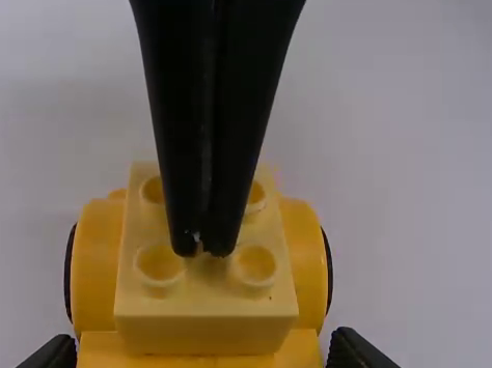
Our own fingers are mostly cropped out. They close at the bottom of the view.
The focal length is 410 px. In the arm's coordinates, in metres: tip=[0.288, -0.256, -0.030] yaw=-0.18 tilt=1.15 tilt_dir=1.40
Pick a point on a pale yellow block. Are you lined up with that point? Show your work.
Pale yellow block: pixel (207, 320)
Spot straight below the gripper: (201, 355)
Offset right in the image: about 0.002 m
Offset up in the image: about -0.004 m
Image right, in the arm's axes = (cos(yaw), sin(yaw)) = (cos(-0.18), sin(-0.18)) = (0.984, -0.179)
Image up, in the arm's axes = (-sin(yaw), cos(yaw)) = (0.179, 0.984)
Move = offset right * image right + offset up * image up = 0.002 * (0.984, -0.179) + (-0.004) * (0.179, 0.984) = (0.001, -0.004) m
Goal = tip + move = (0.288, -0.256) + (0.001, -0.004) = (0.289, -0.260) m
Length of the move = sqrt(0.001^2 + (-0.004)^2) = 0.004 m
Lined up (within 0.02 m)? 0.004 < 0.02, so yes
